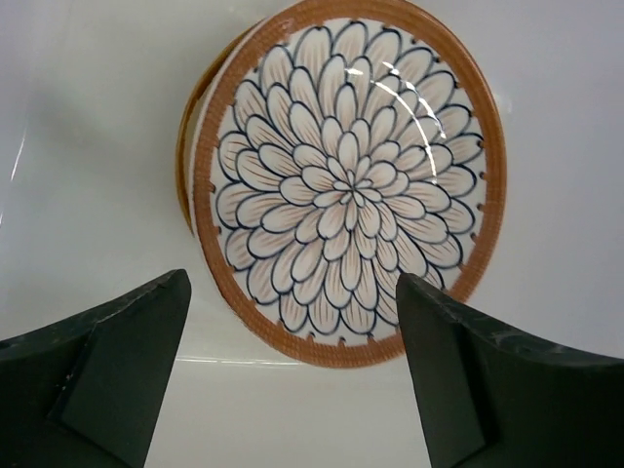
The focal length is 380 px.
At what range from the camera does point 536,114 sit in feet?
1.091

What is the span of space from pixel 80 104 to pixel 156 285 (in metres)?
0.126

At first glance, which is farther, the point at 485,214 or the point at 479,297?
the point at 479,297

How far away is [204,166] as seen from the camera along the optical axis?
17.8 cm

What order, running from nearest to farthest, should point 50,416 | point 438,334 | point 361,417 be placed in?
point 50,416, point 438,334, point 361,417

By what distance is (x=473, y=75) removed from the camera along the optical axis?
233 millimetres

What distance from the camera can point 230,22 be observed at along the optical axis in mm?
217

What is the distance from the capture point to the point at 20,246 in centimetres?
19.2

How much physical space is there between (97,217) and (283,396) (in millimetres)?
169

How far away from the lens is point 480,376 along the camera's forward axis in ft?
0.255

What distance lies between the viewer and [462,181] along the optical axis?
25.7 cm

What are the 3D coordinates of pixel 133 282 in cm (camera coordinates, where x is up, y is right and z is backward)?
(-2.5, -9.8, -21.7)

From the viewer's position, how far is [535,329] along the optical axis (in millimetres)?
378

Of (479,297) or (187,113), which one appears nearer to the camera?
(187,113)

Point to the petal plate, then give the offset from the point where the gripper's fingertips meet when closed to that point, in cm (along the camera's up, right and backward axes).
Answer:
(346, 179), offset (5.2, 3.1, -8.7)

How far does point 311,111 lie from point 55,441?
0.190m

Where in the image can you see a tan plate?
(187, 146)

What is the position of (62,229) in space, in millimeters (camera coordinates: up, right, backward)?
(4, -126, -198)

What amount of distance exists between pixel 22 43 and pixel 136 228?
0.101m
